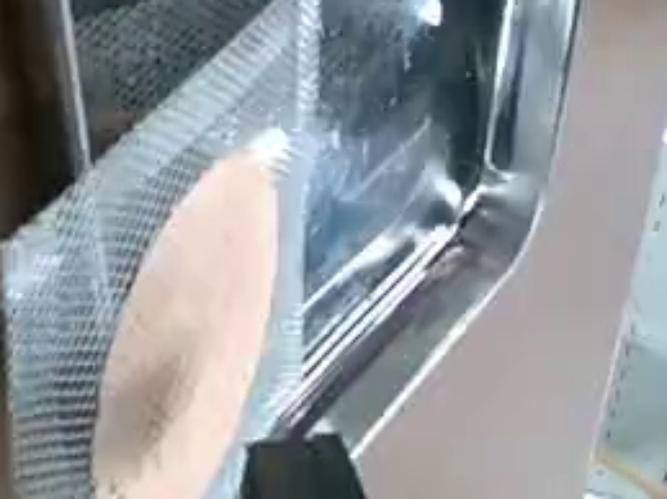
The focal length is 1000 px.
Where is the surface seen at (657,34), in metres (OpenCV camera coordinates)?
(0.153, -0.104, 0.498)

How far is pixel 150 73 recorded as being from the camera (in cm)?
18.5

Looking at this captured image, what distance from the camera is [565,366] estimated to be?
60.4cm

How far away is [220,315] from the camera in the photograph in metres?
0.213

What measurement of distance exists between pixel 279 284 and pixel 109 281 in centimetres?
9.6

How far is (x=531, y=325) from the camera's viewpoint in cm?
50.1

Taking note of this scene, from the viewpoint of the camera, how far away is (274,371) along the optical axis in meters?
0.267

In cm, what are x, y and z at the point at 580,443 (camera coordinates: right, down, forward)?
(16.7, 13.3, 74.0)

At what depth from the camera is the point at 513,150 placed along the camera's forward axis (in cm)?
34.5

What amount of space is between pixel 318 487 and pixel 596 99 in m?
0.351

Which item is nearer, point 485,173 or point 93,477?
point 93,477

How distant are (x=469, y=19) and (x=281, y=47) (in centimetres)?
10.6

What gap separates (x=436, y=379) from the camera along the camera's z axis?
0.409 meters

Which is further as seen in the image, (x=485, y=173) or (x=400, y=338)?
(x=485, y=173)

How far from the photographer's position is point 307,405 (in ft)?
0.966

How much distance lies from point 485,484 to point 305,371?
28.1 centimetres

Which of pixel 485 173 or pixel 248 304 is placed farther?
pixel 485 173

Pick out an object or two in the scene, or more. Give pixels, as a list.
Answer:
- mesh (171,343)
